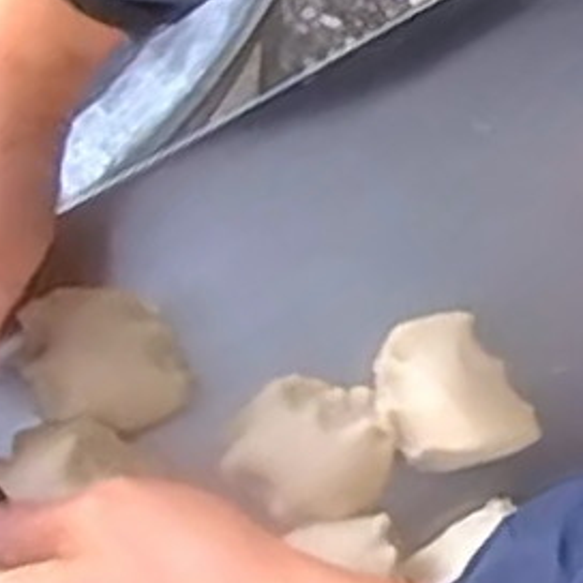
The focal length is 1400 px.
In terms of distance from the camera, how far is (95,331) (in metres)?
0.394

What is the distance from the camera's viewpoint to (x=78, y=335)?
39.2 centimetres

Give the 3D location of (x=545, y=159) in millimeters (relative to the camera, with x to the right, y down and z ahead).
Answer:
(103, -53, 566)

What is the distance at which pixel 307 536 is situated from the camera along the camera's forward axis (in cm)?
39.9

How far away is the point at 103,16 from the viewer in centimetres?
35.3

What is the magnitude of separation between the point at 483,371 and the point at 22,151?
0.142m

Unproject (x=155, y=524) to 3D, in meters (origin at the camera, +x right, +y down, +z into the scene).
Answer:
(-0.033, 0.056, 0.338)

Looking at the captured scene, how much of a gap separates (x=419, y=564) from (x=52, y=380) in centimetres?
11.6

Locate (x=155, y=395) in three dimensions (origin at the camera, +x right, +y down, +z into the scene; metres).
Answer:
(-0.039, 0.030, 0.403)

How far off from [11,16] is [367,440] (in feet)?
0.499

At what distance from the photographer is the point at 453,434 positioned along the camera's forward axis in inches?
15.49

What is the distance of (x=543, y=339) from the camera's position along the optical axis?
1.863 feet

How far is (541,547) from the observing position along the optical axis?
0.917ft

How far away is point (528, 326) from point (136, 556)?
0.274m

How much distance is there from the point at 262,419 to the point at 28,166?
0.332 ft

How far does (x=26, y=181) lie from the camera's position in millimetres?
357

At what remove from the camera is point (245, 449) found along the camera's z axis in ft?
1.318
